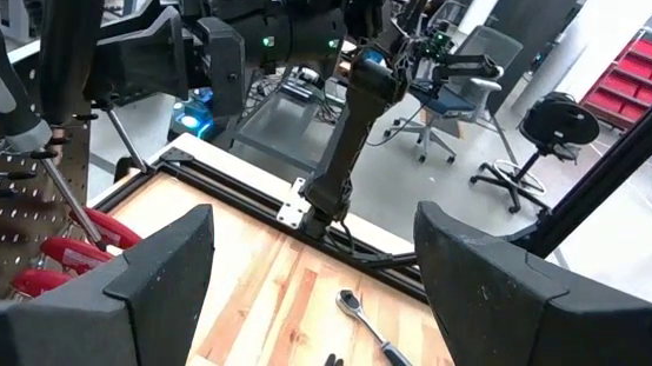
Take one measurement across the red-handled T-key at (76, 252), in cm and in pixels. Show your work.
Actual size ≈ 2.3 cm
Edges: (69, 267), (82, 241)
Size in pixels = √((82 - 69)² + (267 - 241)²) = 29 px
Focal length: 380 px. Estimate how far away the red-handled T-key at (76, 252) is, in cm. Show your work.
Depth = focal length · actual size / size in pixels = 380 · 2.3 / 29 = 30.1 cm
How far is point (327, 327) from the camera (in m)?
0.667
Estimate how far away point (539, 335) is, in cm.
6.0
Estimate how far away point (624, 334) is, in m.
0.047
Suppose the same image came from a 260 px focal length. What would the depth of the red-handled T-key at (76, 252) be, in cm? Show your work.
Depth = focal length · actual size / size in pixels = 260 · 2.3 / 29 = 20.6 cm
